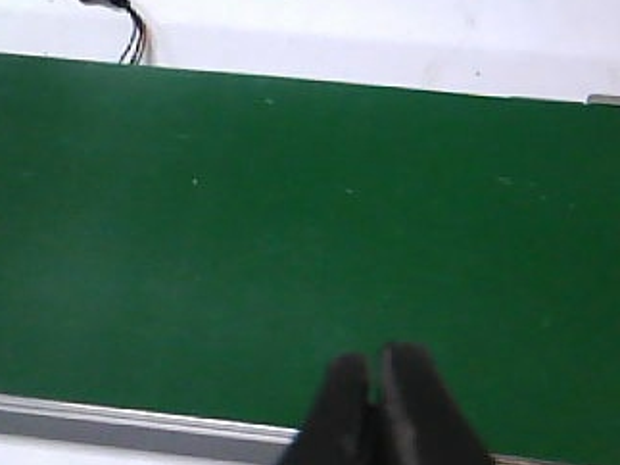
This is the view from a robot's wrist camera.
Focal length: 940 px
camera-to-point at x=302, y=375 distance ... 35.0 cm
farther-by the point at x=379, y=125 vs the point at x=394, y=425 ... 29.4 cm
measured depth of the point at x=557, y=371 ... 33.5 cm
